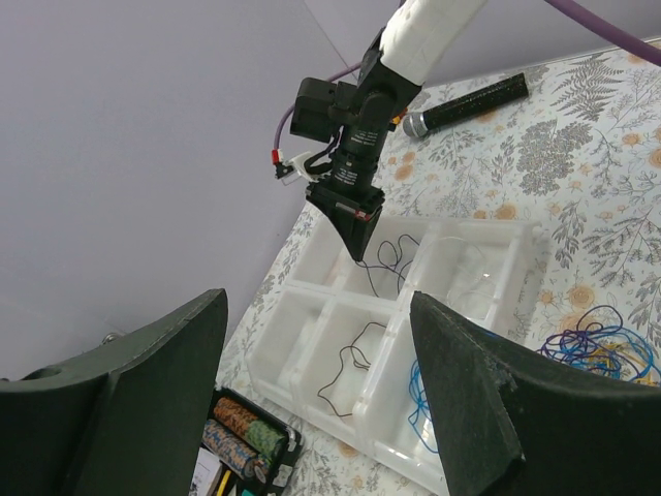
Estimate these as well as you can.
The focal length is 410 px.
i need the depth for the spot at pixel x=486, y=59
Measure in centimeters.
81.8

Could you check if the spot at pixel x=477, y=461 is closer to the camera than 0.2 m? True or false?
true

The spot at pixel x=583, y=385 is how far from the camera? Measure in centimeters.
6.5

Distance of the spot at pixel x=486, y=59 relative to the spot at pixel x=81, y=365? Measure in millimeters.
930

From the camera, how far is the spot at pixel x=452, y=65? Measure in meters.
0.866

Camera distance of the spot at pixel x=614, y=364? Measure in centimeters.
43.0

